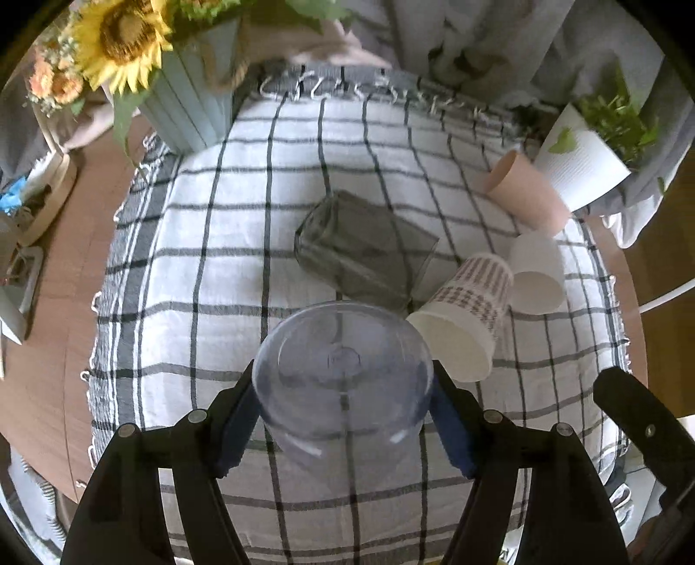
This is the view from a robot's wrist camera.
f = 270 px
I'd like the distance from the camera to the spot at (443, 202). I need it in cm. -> 26.8 cm
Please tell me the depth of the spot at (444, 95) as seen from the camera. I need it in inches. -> 12.5 in
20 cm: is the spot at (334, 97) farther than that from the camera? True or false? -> True
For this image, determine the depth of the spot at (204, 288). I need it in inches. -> 8.0 in
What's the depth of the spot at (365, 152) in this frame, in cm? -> 27.9 cm
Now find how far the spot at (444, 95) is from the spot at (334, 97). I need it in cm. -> 17.7 cm
